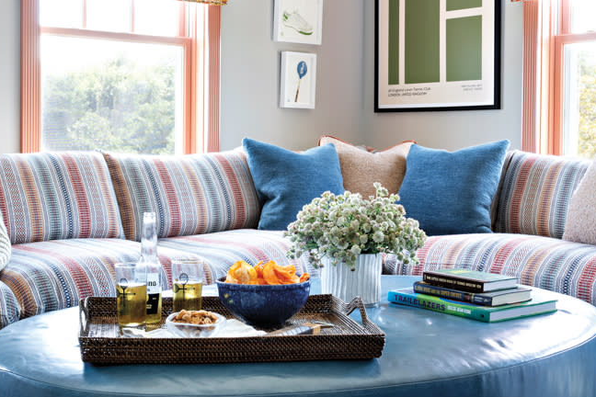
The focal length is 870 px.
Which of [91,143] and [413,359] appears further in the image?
[91,143]

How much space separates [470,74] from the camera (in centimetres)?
481

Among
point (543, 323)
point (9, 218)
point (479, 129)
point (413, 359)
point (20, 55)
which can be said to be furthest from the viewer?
point (479, 129)

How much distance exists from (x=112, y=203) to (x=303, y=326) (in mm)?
1895

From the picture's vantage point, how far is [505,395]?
1751 mm

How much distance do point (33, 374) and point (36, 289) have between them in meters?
1.25

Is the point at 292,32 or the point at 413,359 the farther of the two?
the point at 292,32

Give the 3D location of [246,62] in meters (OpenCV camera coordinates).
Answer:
(-0.29, -0.75, 4.75)

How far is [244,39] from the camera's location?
4726 millimetres

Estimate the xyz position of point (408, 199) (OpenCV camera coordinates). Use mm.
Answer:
(495, 2, 4057)

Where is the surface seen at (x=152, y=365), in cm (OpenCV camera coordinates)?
(-28, 32, 168)

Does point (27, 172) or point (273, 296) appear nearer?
point (273, 296)

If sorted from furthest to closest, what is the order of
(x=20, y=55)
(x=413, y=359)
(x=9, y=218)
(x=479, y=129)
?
(x=479, y=129) → (x=20, y=55) → (x=9, y=218) → (x=413, y=359)

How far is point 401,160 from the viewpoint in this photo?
4348mm

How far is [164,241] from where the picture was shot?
3.68 metres

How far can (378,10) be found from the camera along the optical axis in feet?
17.1

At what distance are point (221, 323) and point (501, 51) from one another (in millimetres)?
3173

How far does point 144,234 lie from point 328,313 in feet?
1.62

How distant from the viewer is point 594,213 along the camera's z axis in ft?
11.6

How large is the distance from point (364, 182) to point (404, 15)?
135 centimetres

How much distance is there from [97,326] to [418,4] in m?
3.58

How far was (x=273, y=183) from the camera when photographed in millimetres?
4060

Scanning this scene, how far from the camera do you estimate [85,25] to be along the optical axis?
4.13m
